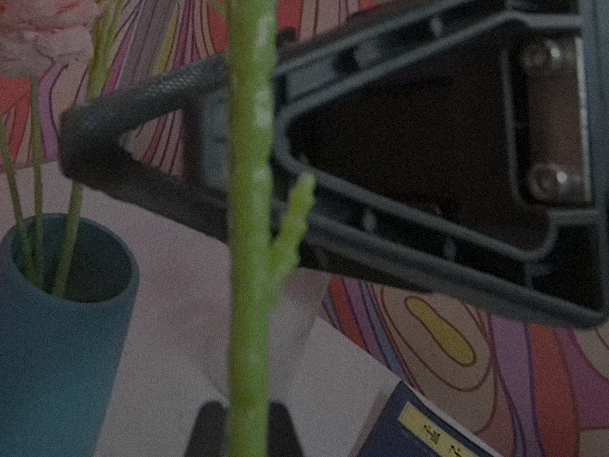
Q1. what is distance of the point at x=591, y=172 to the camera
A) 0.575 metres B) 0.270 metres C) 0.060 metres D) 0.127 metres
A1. D)

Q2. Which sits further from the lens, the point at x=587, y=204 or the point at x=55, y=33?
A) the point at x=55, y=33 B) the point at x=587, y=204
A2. A)

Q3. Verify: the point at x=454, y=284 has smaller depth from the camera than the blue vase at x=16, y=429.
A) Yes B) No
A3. A)

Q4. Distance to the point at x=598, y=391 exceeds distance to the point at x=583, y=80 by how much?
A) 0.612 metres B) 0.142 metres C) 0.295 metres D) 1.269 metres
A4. A)

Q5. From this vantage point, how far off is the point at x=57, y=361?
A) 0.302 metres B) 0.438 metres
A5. A)

